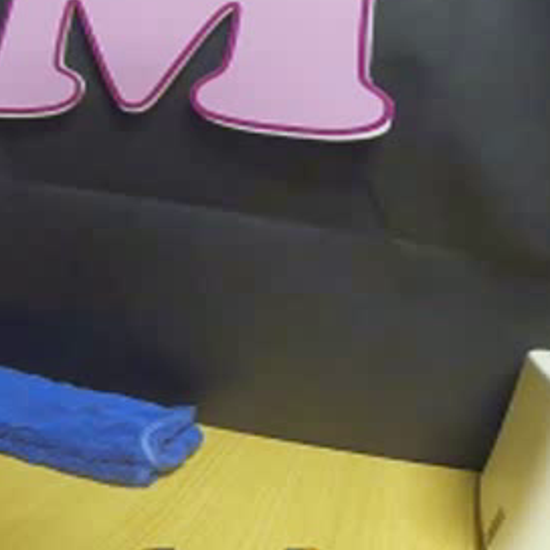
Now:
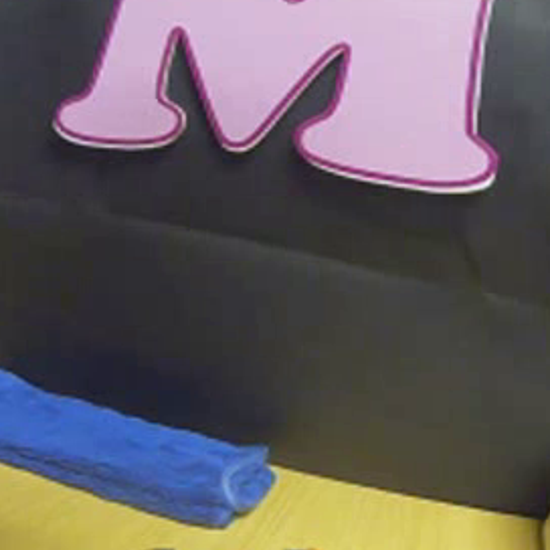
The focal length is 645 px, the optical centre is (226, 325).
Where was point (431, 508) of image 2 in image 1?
[361, 462]
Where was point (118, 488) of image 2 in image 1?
[40, 450]
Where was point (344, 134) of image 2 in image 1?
[239, 89]
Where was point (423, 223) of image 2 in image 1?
[326, 173]
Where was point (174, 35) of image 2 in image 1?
[71, 5]
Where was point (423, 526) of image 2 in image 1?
[354, 481]
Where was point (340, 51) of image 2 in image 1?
[231, 10]
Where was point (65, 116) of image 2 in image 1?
out of view
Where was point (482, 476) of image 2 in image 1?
[409, 428]
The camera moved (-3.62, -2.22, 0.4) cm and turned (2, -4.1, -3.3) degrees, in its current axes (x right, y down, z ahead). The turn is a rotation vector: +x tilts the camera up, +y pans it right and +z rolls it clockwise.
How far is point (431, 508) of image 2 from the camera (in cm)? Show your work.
In image 1: (361, 462)
Lens distortion: too large to triangulate
Depth ≈ 54.5 cm
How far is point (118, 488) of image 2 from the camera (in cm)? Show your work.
In image 1: (40, 450)
Lens distortion: too large to triangulate
Depth ≈ 48.0 cm
